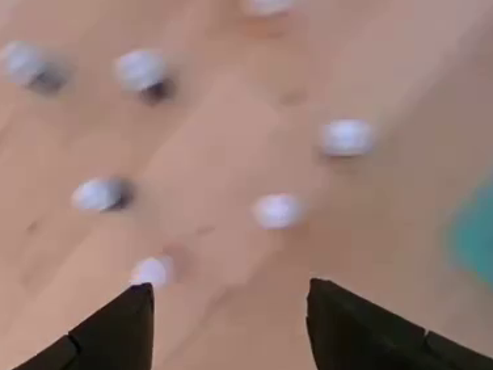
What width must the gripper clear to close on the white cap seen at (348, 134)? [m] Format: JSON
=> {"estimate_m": 0.020}
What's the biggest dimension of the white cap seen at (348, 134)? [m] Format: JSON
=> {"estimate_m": 0.028}
